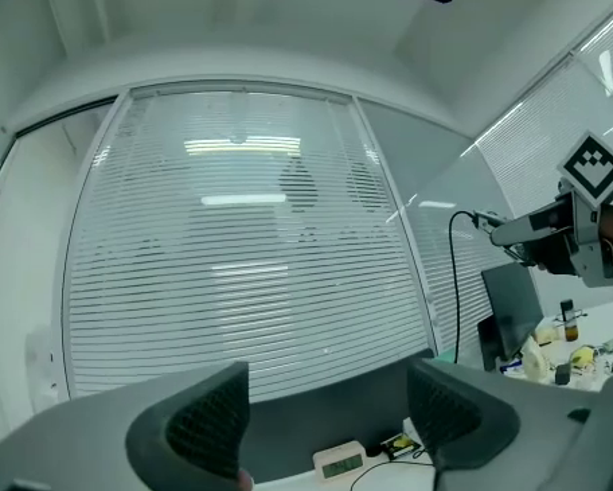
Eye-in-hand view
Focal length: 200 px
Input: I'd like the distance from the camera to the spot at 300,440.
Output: approx. 414 millimetres
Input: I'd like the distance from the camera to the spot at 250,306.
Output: approx. 586 millimetres
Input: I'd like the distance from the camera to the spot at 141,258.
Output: approx. 560 millimetres
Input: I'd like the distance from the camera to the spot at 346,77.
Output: approx. 1214 millimetres
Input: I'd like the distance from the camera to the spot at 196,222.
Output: approx. 645 millimetres
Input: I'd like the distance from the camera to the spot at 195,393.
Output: approx. 51 millimetres
